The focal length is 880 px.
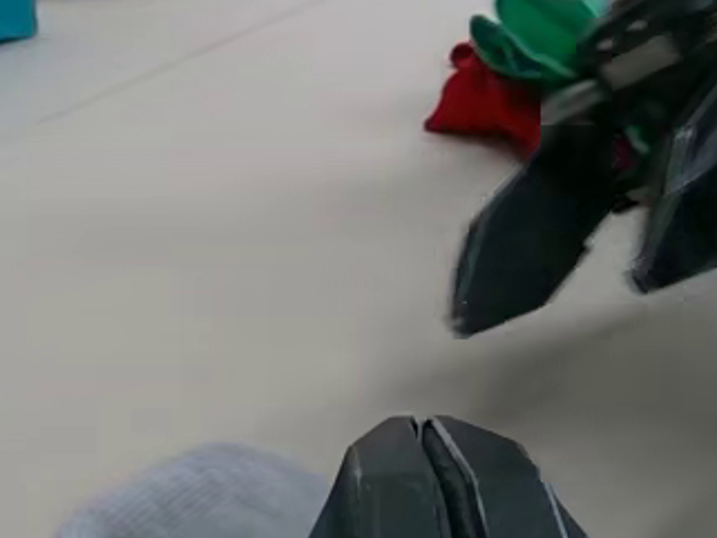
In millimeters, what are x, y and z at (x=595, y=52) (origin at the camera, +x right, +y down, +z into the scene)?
(62, -56, 241)

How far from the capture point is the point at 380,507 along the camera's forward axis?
0.231ft

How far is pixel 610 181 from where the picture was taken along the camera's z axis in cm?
25.3

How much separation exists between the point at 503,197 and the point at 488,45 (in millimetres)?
200

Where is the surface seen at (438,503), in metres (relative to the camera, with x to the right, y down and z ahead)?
(0.007, 0.020, 0.073)

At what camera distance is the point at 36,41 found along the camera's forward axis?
533mm

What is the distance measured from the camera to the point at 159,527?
5.64 inches

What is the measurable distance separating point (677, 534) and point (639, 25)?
0.127 metres

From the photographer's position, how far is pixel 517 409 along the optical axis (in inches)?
9.26

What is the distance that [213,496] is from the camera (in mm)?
154

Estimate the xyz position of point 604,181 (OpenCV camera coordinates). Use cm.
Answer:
(6.8, -2.4, 25.2)

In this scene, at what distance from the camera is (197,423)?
0.222m

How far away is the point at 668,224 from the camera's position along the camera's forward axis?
18.6 centimetres

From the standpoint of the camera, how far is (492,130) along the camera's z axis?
1.482ft
